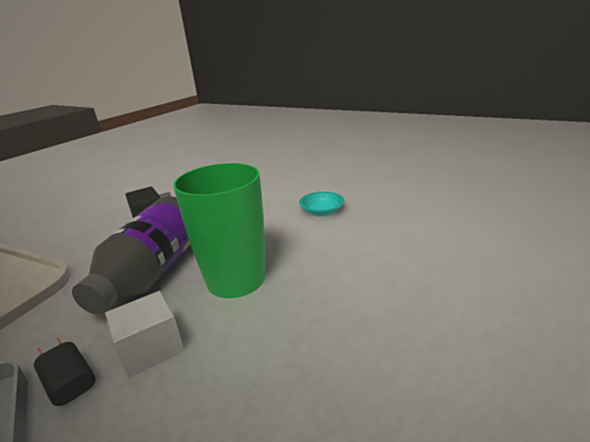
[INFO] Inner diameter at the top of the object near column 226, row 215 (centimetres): 6
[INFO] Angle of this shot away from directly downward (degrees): 62
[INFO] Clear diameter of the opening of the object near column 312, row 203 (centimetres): 5
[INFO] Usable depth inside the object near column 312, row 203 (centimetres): 1
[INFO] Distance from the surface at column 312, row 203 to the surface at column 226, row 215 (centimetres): 20
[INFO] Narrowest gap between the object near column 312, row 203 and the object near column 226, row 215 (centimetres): 10
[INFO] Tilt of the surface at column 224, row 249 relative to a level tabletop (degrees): 86
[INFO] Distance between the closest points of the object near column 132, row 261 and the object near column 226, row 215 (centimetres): 3
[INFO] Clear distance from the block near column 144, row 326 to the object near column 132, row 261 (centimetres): 2
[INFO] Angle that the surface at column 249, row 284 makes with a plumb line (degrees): 7
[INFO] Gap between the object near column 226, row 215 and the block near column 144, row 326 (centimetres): 4
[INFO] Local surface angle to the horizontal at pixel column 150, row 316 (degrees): 0
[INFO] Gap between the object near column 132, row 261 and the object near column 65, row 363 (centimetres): 3
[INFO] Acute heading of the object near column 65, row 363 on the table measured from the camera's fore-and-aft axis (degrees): 43
